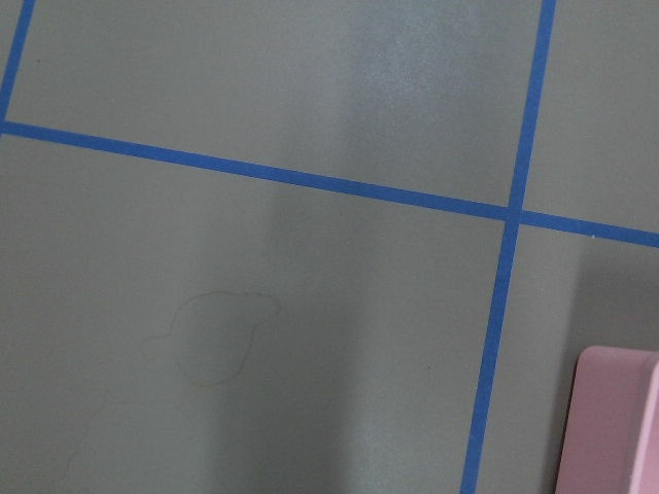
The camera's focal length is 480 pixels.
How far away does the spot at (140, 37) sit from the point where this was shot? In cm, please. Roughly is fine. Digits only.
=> 37
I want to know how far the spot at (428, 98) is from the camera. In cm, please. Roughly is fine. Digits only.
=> 35
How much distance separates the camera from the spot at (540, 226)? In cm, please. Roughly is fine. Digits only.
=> 34
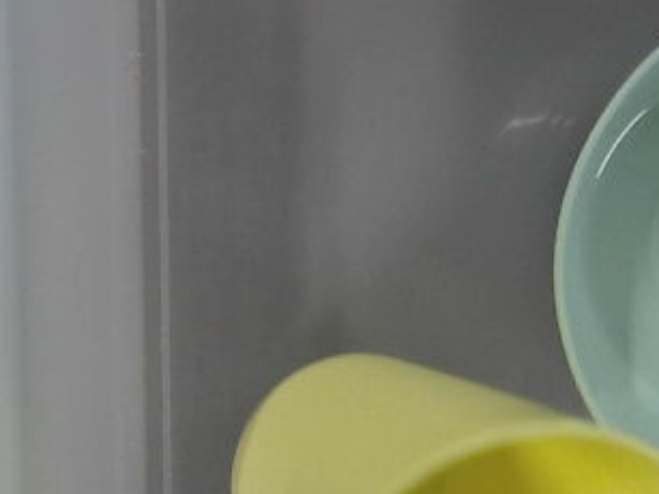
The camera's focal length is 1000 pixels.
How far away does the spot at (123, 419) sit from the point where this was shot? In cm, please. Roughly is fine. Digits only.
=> 25
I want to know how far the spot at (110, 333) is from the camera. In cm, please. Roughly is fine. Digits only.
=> 24
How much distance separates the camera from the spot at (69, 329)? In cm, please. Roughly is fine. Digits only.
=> 20
